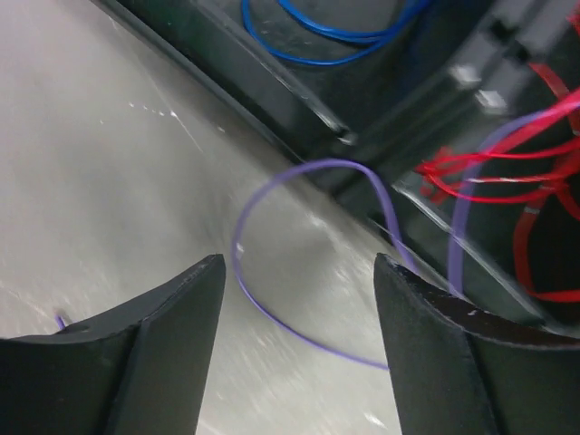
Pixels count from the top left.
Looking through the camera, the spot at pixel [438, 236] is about 14.0 cm away.
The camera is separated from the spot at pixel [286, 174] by 16.7 cm.
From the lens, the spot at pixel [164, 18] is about 11.4 cm away.
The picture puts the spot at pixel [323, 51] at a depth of 16.3 cm.
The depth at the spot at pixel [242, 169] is 16.2 cm.
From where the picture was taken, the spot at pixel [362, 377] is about 18.7 cm away.
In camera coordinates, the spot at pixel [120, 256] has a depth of 15.4 cm.
